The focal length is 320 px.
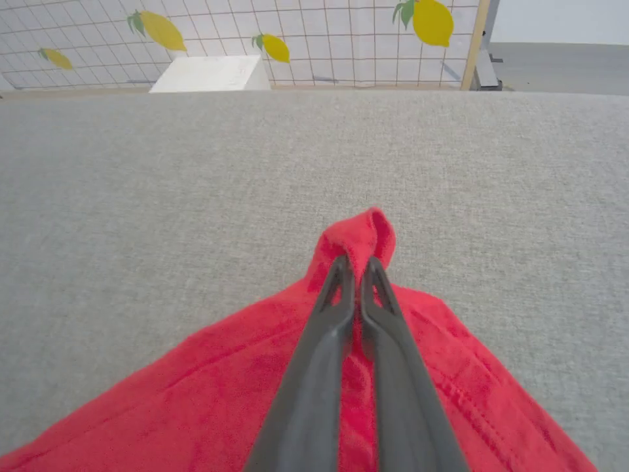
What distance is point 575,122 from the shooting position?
20.1cm

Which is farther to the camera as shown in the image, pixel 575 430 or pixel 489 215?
pixel 489 215

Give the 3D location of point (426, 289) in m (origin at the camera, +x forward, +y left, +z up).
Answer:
(0.146, -0.053, -0.025)

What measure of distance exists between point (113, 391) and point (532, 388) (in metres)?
0.17

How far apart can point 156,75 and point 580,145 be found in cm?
95.1

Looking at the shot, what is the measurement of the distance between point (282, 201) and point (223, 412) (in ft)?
0.36

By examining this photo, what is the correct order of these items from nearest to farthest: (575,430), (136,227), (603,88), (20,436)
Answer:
(575,430) → (20,436) → (136,227) → (603,88)

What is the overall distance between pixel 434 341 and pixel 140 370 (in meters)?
0.12

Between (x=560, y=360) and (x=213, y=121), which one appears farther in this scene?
(x=213, y=121)

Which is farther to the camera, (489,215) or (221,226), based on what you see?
(221,226)

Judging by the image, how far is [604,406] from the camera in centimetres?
10.9

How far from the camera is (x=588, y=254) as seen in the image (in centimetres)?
14.3

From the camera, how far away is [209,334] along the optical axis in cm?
14.1

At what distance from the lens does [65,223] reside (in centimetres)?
20.8

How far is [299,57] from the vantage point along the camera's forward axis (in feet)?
2.41

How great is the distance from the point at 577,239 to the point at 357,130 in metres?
0.15

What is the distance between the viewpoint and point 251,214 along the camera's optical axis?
0.619 feet

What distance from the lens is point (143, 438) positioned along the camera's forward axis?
0.12 meters

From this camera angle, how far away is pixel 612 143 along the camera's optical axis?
185 millimetres

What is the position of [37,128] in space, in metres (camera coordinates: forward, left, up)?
(0.290, 0.236, 0.093)

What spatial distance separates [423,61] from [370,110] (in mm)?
560

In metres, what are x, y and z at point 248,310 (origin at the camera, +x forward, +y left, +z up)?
(0.146, 0.028, -0.033)

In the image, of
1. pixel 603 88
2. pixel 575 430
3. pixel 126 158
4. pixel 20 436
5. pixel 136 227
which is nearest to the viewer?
pixel 575 430
